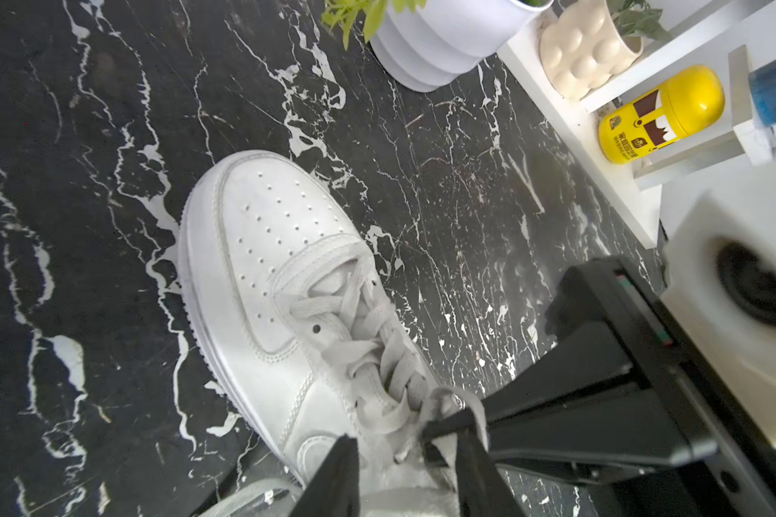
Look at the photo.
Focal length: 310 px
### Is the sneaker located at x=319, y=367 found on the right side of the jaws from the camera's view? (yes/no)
No

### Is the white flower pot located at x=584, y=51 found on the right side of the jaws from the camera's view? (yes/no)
Yes

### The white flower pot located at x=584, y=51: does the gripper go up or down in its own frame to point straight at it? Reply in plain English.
In gripper coordinates, pointing straight at the white flower pot located at x=584, y=51 requires the gripper to move up.

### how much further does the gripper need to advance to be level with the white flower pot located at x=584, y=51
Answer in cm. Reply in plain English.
To be level with the white flower pot located at x=584, y=51, the gripper must still advance 37.5 cm.

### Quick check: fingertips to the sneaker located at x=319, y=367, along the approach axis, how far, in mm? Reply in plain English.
Only counting the approach direction, the sneaker located at x=319, y=367 is forward of the fingertip plane by 50 mm.

